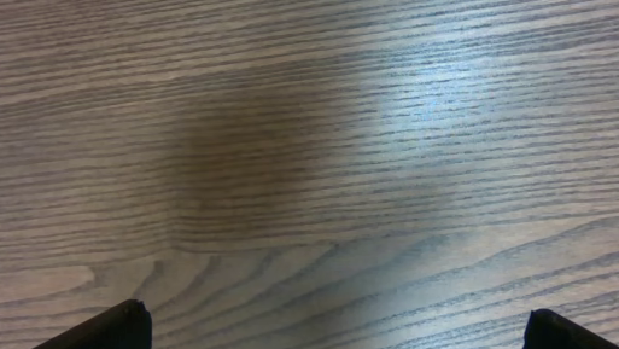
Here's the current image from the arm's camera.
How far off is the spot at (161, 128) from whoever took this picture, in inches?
7.8
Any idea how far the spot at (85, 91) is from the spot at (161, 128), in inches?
1.6
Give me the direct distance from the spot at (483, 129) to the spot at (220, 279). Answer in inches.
6.0
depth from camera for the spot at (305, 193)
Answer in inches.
7.7
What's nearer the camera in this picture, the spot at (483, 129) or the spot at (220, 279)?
spot at (483, 129)
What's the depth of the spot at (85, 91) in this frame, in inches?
7.8
